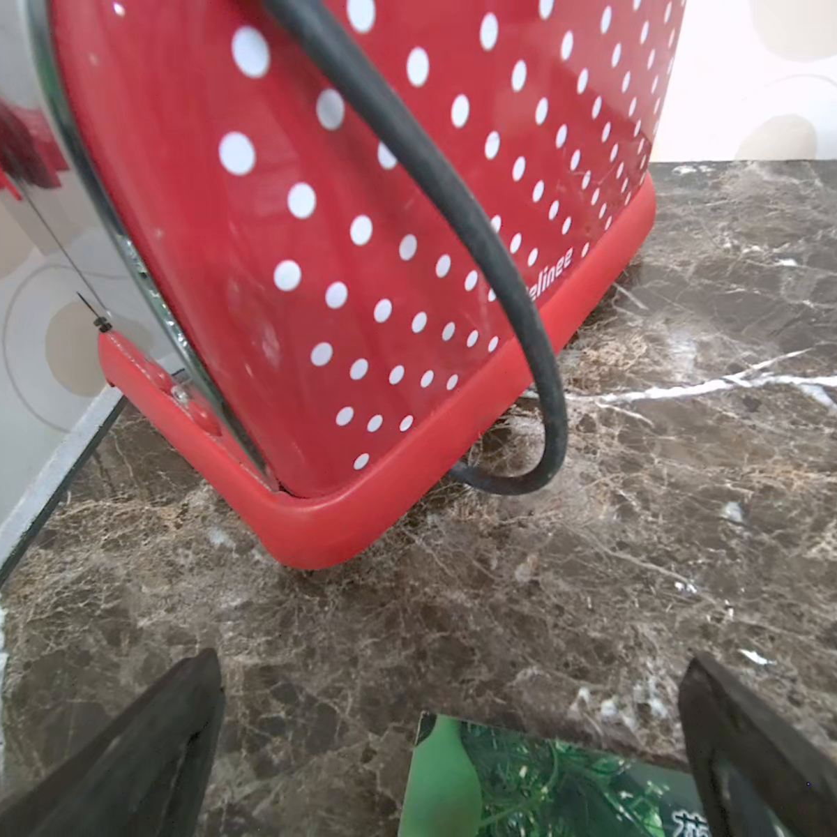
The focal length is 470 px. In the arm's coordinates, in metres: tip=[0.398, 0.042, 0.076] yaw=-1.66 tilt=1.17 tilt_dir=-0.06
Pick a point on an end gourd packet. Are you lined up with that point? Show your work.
End gourd packet: at (544, 787)
Going straight down, the gripper lands at: (464, 736)
Offset right in the image ~ 0.022 m
Offset up in the image ~ -0.012 m
Image right, in the arm's axes = (cos(yaw), sin(yaw)) = (cos(-1.66), sin(-1.66)) = (-0.089, -0.996)
Image up, in the arm's axes = (-sin(yaw), cos(yaw)) = (0.996, -0.089)
Move = offset right * image right + offset up * image up = 0.022 * (-0.089, -0.996) + (-0.012) * (0.996, -0.089) = (-0.014, -0.021) m
Goal = tip + move = (0.398, 0.042) + (-0.014, -0.021) = (0.384, 0.021) m
Length of the move = sqrt((-0.014)**2 + (-0.021)**2) = 0.025 m
Lined up (within 0.02 m)? 0.025 >= 0.02, so no
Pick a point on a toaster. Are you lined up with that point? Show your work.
Toaster: at (361, 252)
Going straight down, the gripper lands at: (464, 736)
Offset right in the image ~ -0.016 m
Offset up in the image ~ 0.078 m
Image right, in the arm's axes = (cos(yaw), sin(yaw)) = (cos(-1.66), sin(-1.66)) = (-0.089, -0.996)
Image up, in the arm's axes = (-sin(yaw), cos(yaw)) = (0.996, -0.089)
Move = offset right * image right + offset up * image up = -0.016 * (-0.089, -0.996) + 0.078 * (0.996, -0.089) = (0.079, 0.009) m
Goal = tip + move = (0.398, 0.042) + (0.079, 0.009) = (0.477, 0.051) m
Length of the move = sqrt(0.079**2 + 0.009**2) = 0.080 m
Lined up (within 0.02 m)? 0.080 >= 0.02, so no
